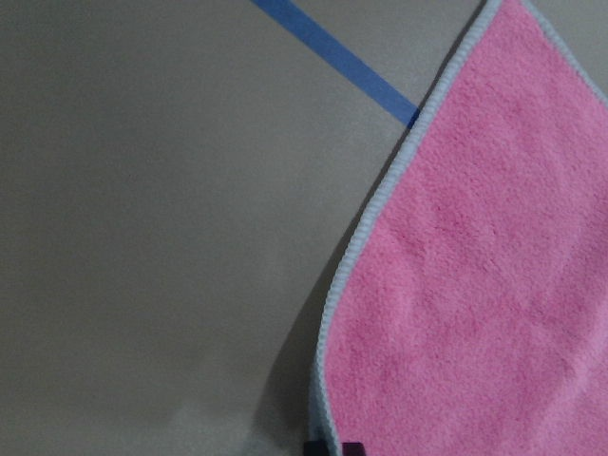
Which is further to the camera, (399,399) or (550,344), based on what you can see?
(550,344)

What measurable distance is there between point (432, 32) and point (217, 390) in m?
0.17

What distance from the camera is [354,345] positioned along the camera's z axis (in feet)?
0.57

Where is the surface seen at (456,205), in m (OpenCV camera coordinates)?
(0.067, -0.011, 0.194)

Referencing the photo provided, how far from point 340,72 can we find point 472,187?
0.08 m

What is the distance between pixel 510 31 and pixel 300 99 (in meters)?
0.11

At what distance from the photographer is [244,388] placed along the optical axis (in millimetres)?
161

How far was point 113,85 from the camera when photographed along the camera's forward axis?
0.14 metres

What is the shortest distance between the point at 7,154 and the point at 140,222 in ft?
0.14

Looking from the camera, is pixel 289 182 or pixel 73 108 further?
pixel 289 182

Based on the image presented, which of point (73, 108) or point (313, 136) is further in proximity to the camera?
point (313, 136)

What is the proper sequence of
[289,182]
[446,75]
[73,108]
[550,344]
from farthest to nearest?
[550,344] → [446,75] → [289,182] → [73,108]

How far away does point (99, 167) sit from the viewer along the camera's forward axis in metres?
0.14

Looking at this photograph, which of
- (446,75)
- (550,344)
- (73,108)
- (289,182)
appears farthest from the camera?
(550,344)

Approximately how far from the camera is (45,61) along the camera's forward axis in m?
0.14

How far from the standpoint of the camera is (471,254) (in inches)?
7.72

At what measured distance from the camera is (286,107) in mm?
166

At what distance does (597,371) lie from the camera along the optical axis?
22.4 cm

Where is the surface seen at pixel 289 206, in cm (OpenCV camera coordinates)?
(-0.6, -0.9, 16.7)

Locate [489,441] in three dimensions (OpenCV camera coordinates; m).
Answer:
(0.084, 0.096, 0.199)

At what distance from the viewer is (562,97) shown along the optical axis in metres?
0.22

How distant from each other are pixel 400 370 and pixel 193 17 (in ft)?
0.51

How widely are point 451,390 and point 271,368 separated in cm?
8.4
